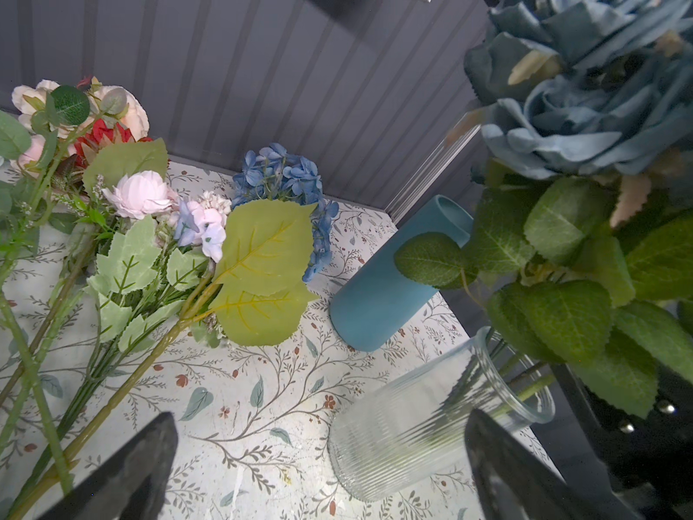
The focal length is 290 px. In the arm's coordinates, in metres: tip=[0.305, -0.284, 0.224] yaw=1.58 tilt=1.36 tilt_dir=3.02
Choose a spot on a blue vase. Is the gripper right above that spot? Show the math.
Blue vase: pixel (390, 288)
Spot straight below the gripper: below the picture
Error right in the picture ≈ 0.157 m
Error up in the picture ≈ 0.210 m
Picture right, in the arm's axes = (cos(yaw), sin(yaw)) = (cos(1.58), sin(1.58)) = (-0.009, 1.000)
Picture up, in the arm's axes = (-sin(yaw), cos(yaw)) = (-1.000, -0.009)
Move = error right × picture right + error up × picture up = 0.157 × (-0.009, 1.000) + 0.210 × (-1.000, -0.009) = (-0.211, 0.155) m
New position = tip + move = (0.305, -0.284) + (-0.211, 0.155) = (0.094, -0.129) m
Length of the move = √((-0.211)² + 0.155²) = 0.262 m
Lined up (within 0.02 m)? 0.262 ≥ 0.02, so no
